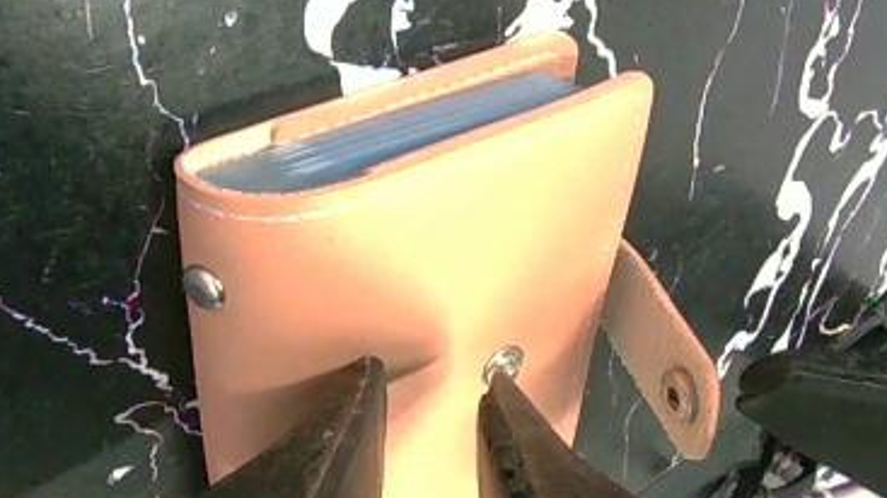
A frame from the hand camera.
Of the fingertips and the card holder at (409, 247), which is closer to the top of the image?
The card holder at (409, 247).
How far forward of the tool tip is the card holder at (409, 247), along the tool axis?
0.5 cm.
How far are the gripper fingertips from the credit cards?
4.2 cm.
